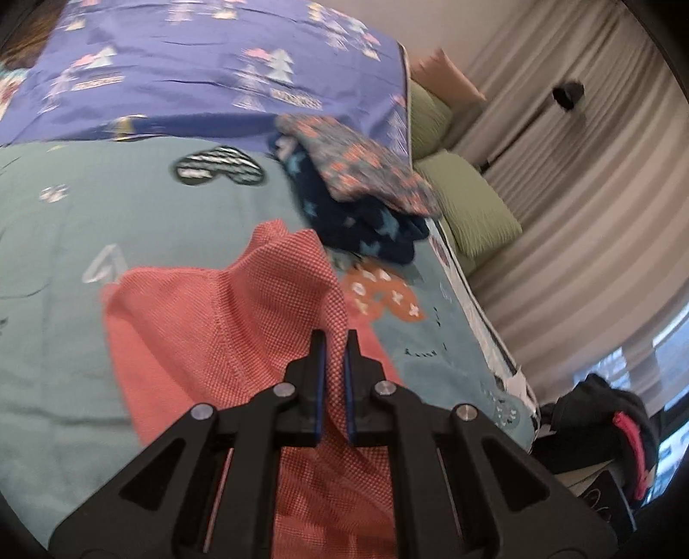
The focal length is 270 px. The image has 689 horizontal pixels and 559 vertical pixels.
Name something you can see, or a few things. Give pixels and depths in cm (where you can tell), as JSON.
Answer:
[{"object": "purple blanket", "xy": [206, 64], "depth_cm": 49.1}, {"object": "teal bedspread", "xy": [51, 267]}]

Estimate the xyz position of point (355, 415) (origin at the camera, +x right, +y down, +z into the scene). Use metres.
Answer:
(0.006, 0.042, 0.070)

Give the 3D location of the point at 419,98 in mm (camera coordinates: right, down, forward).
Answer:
(389, -786, 976)

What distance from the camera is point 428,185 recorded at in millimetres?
406

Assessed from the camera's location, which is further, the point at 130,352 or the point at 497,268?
the point at 497,268

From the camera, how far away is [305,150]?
35.9cm

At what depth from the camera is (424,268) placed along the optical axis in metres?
0.503

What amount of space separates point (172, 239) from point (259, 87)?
0.583m

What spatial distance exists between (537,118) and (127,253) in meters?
1.502

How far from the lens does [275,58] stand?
24.26 inches

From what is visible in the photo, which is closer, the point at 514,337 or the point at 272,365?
the point at 272,365

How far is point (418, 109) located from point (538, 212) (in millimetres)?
708

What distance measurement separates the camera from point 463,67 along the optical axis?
1.048 meters

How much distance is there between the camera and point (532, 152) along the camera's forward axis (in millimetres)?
871

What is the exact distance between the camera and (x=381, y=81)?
0.849m

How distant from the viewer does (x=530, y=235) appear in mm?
944

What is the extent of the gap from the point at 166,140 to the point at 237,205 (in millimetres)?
219

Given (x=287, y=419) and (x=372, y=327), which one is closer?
(x=287, y=419)
